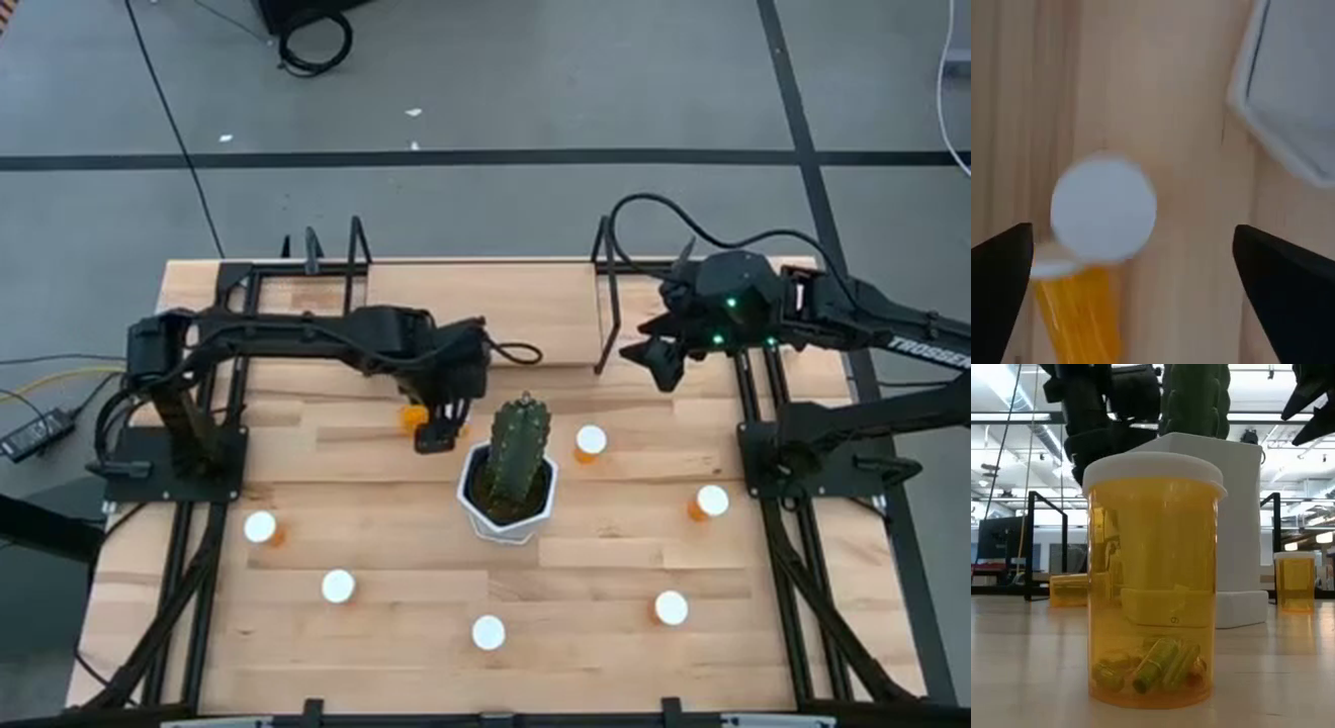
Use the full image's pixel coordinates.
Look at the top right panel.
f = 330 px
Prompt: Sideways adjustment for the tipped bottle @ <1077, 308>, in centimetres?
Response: 3.0 centimetres left to line up with the tipped bottle @ <1077, 308>.

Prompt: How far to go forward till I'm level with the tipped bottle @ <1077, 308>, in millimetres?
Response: That'd be 64 millimetres.

